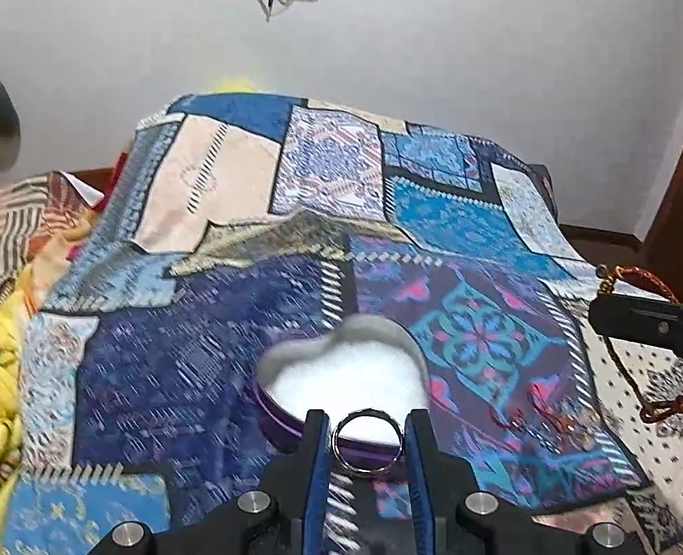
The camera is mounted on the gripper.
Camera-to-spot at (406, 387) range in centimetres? roughly 22.9 centimeters
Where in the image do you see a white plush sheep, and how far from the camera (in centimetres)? white plush sheep not found
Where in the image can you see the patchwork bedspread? (205, 371)
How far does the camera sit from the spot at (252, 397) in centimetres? roughly 22.9 centimeters
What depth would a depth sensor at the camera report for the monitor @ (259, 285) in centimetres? not in frame
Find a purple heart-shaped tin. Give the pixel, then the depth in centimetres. (285, 416), 20.6 centimeters
